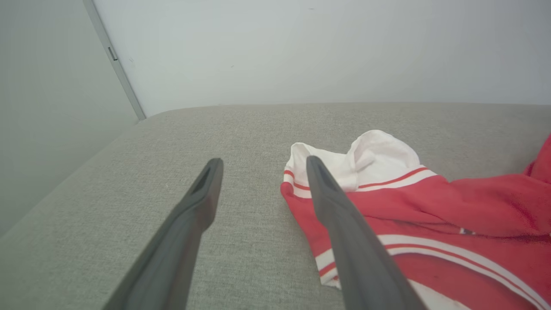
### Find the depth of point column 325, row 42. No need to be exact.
The camera sees point column 325, row 42 at a depth of 20in.

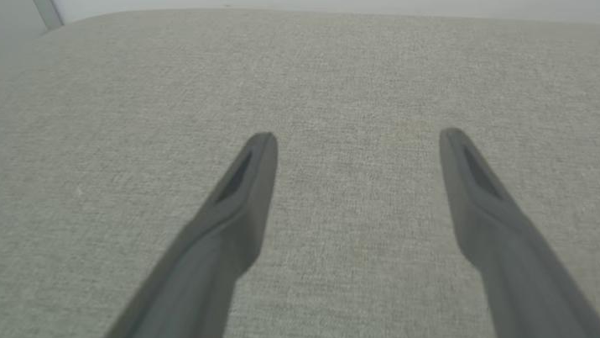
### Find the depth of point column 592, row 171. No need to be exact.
The camera sees point column 592, row 171 at a depth of 8in.

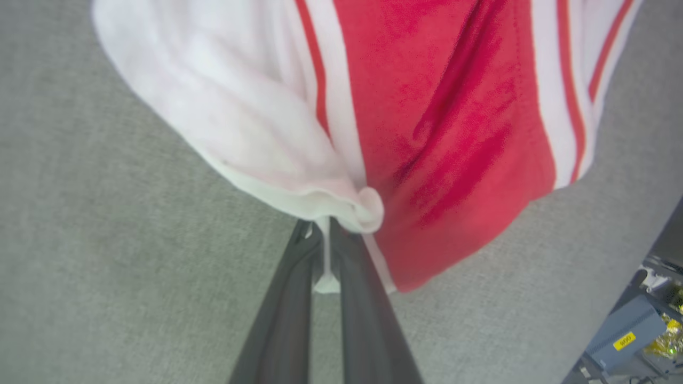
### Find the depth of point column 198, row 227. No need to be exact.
The camera sees point column 198, row 227 at a depth of 4in.

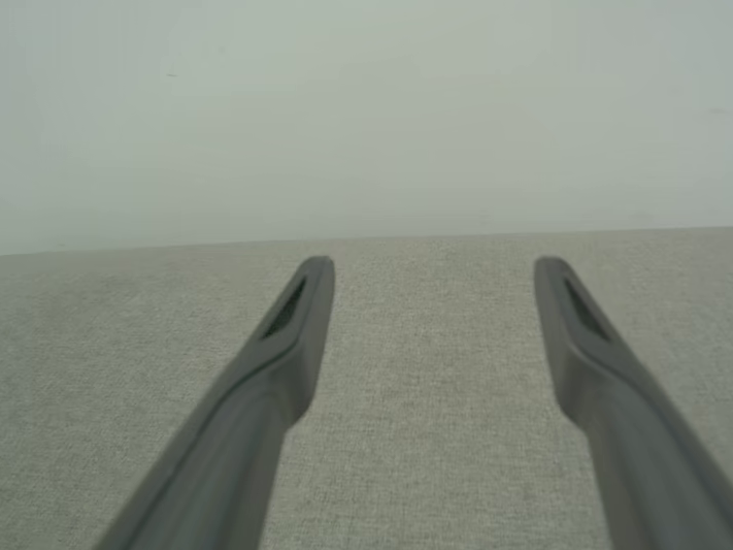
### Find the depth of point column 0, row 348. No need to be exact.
The camera sees point column 0, row 348 at a depth of 16in.

